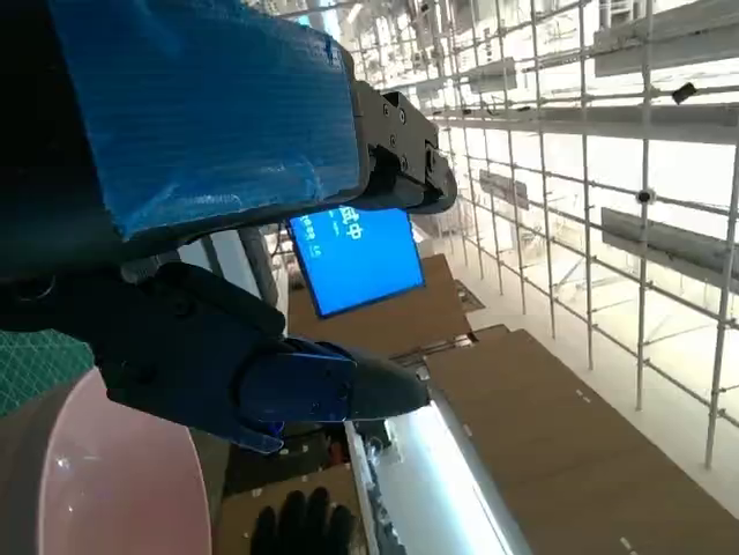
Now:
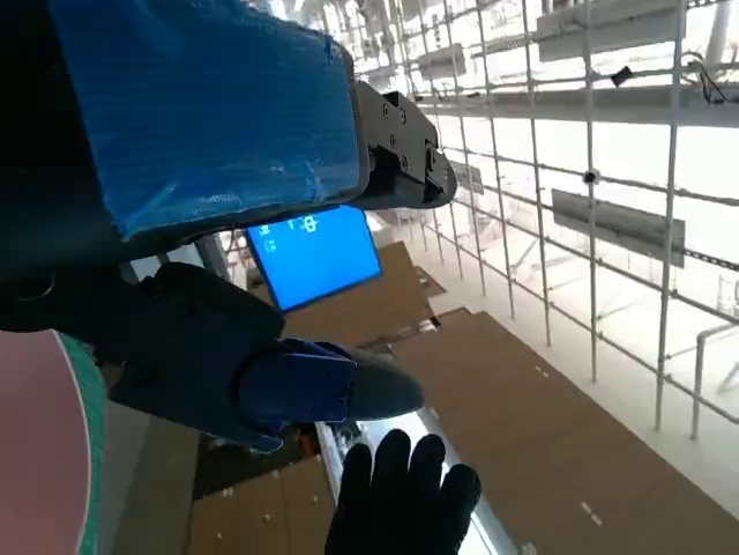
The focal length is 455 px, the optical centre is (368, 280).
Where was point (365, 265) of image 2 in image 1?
[407, 275]
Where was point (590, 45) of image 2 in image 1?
[651, 61]
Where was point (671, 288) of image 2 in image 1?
[729, 317]
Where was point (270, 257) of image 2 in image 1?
[315, 262]
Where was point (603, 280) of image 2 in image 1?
[652, 304]
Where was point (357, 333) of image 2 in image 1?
[393, 343]
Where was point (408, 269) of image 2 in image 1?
[448, 282]
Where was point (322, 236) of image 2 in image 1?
[367, 244]
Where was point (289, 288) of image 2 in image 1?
[331, 293]
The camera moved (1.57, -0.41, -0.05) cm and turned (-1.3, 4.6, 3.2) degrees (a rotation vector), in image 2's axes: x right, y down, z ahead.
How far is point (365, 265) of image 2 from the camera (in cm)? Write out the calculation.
Same point in image 1: (407, 275)
Lens distortion: small
Without the rotation = (407, 275) rotated by (1.3, -4.6, -3.2) degrees = (370, 264)
Disparity in x = 370 - 365 = 5 px, too small to triangulate
Estimated depth ~ 134.2 cm
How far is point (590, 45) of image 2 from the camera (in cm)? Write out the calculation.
Same point in image 1: (651, 61)
Lens distortion: small
Without the rotation = (651, 61) rotated by (1.3, -4.6, -3.2) degrees = (593, 44)
Disparity in x = 593 - 590 = 3 px, too small to triangulate
Estimated depth ~ 274.4 cm
